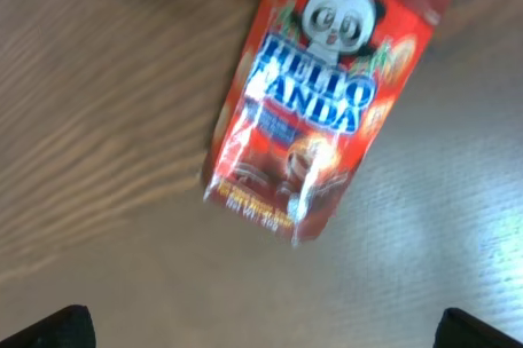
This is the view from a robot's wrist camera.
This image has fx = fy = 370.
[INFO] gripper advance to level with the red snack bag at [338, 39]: 4 in.
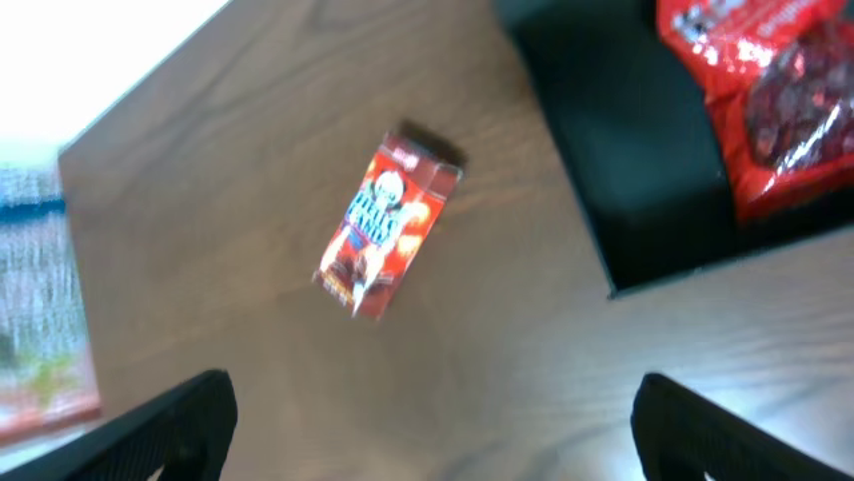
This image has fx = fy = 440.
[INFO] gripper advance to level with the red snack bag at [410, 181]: 10 in.
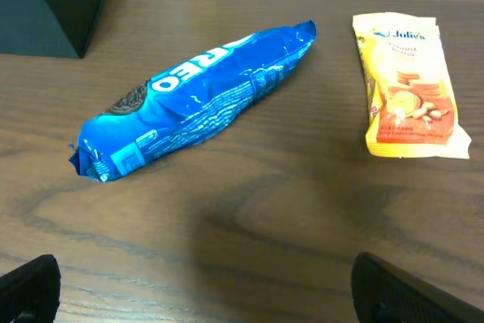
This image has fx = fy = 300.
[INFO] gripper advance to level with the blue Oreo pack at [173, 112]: 5 in.
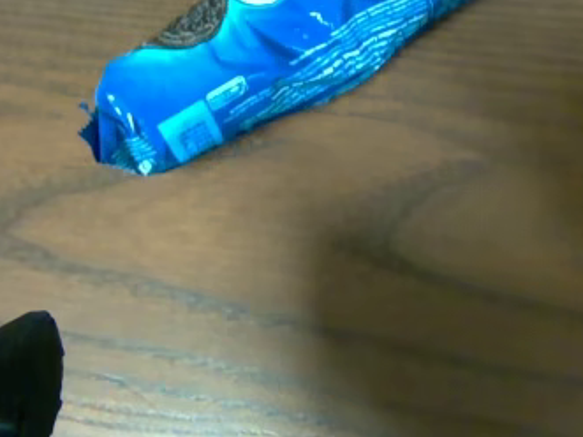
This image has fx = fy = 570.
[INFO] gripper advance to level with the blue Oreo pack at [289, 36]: 5 in.
